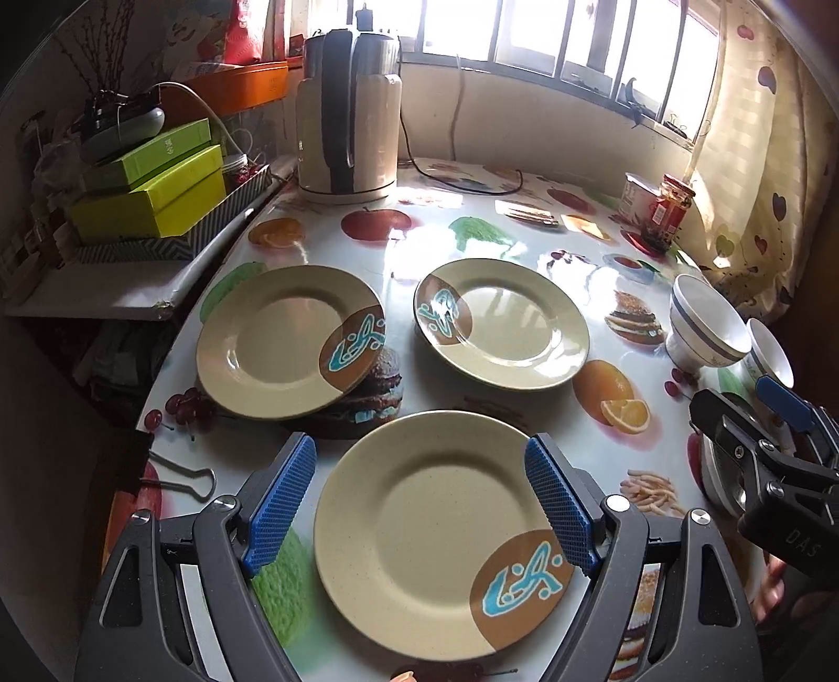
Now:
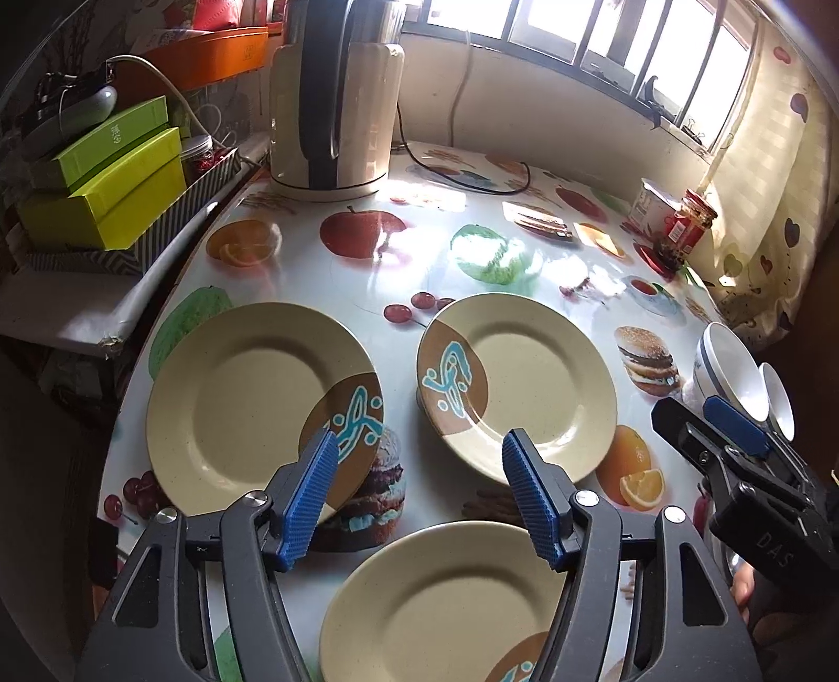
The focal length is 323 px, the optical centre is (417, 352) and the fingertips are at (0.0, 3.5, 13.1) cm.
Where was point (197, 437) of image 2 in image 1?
[239, 356]
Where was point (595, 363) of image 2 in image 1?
[569, 308]
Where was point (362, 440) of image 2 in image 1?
[369, 347]
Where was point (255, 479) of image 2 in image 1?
[286, 381]
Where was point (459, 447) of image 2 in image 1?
[447, 355]
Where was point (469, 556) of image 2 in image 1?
[456, 442]
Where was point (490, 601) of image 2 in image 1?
[477, 491]
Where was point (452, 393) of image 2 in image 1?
[442, 321]
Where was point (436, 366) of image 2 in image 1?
[429, 303]
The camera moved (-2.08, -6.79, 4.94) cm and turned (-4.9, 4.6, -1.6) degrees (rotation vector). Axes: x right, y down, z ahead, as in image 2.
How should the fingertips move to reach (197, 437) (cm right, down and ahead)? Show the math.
In image 1: (239, 356)
Lens distortion: too large to triangulate
Estimated depth ≈ 15.1 cm
Right of the camera ≈ -12.7 cm
Down from the camera ≈ 5.0 cm
Offset = (right, down, depth) - fingertips = (-12.7, 5.0, 15.1) - (0.0, 3.5, 13.1) = (-12.7, 1.5, 2.0) cm
Between the fingers? no
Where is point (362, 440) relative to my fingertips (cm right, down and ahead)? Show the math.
In image 1: (369, 347)
Lens distortion: small
With the camera's turn undone = (369, 347) rotated by (4.9, -4.6, 1.6) degrees = (342, 317)
Parallax in y = 317 - 440 = -123 px
Pixels from centre = 317 - 352 = -35 px
Depth = (focal length * move down - pixels from centre * move ahead) / parallax = (323 * (-6.79) - (-35) * 4.94) / (-123) = (-2193.17 - (-172.9)) / (-123) = -2020.27 / (-123) = 16.4 cm
Right of the camera ≈ -2.9 cm
Down from the camera ≈ 4.7 cm
Offset = (right, down, depth) - fingertips = (-2.9, 4.7, 16.4) - (0.0, 3.5, 13.1) = (-2.9, 1.2, 3.3) cm
Between the fingers? no
